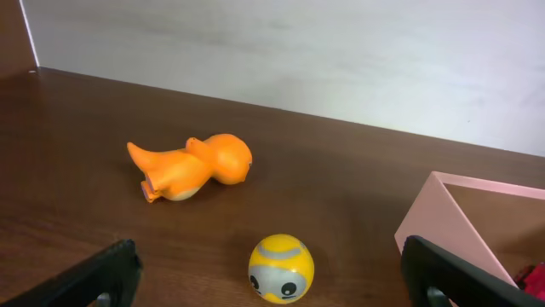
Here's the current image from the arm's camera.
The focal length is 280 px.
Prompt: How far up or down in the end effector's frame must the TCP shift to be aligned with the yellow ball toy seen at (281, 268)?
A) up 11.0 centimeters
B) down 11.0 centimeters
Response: B)

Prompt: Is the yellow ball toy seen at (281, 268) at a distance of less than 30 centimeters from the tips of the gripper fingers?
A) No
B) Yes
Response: B)

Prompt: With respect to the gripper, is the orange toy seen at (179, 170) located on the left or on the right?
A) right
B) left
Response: B)

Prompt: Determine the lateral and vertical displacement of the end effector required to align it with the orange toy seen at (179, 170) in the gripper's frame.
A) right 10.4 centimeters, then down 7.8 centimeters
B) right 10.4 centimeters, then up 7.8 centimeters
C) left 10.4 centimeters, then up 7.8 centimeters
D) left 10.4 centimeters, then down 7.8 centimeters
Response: D)

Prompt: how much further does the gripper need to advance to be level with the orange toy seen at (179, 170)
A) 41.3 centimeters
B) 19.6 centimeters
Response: B)

